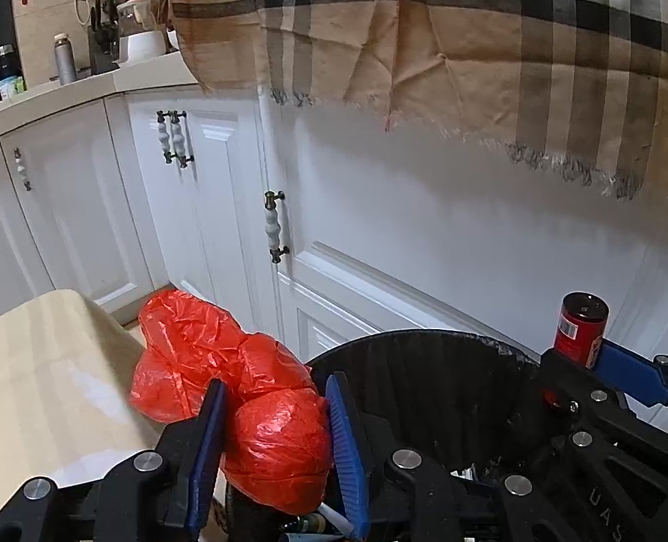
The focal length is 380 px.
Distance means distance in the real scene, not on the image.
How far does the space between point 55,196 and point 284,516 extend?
934 mm

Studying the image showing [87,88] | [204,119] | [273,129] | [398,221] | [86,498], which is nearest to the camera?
[86,498]

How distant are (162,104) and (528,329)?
76.0 centimetres

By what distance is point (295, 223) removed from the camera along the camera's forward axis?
0.551 meters

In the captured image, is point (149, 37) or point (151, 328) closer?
point (151, 328)

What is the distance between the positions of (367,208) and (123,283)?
908mm

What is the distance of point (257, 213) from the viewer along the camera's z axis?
1.991 ft

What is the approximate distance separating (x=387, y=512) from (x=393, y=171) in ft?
1.203

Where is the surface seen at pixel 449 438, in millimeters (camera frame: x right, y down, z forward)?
(115, 157, 324)

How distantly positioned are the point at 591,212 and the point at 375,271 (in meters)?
0.282

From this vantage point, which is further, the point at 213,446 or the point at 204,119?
the point at 204,119

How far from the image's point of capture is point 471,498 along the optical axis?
68 mm

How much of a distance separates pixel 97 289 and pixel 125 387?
975 mm

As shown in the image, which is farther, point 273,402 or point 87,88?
point 87,88

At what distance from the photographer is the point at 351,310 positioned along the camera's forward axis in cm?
54.1

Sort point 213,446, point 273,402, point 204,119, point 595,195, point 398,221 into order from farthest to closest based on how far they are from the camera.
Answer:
point 204,119, point 398,221, point 595,195, point 273,402, point 213,446

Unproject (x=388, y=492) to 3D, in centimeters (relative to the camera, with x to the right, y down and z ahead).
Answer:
(1.3, 4.6, 6.9)

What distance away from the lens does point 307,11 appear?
0.298 meters

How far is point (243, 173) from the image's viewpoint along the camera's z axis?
1.924 ft

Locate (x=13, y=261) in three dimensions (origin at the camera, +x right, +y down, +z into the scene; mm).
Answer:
(-828, -42, 725)

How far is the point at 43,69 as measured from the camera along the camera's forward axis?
36.63 inches

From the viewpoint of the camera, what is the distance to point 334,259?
1.736ft

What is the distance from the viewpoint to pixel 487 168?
31.7 cm
